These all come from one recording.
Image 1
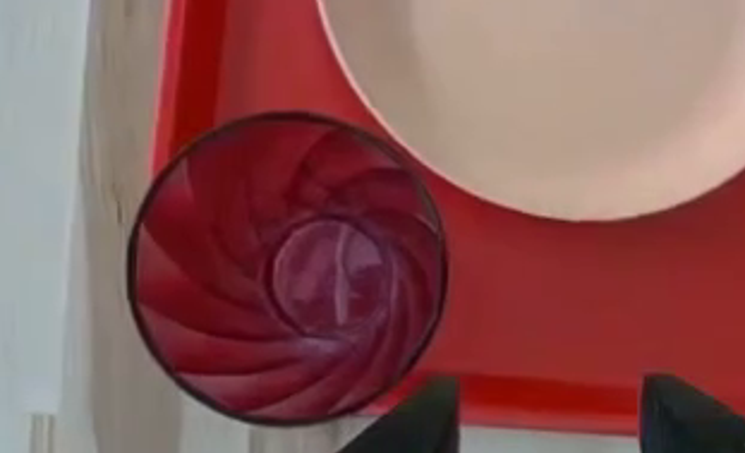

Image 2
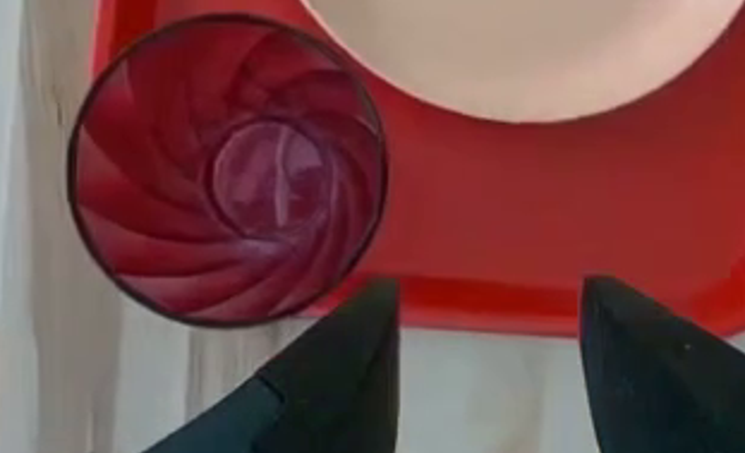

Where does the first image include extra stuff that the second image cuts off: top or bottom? Top.
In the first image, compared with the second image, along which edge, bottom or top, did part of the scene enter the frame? Top.
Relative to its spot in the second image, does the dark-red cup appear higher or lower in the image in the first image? Lower.
